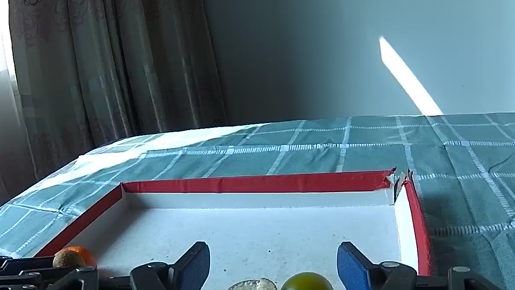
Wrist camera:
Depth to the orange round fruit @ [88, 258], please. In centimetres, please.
24.1 cm

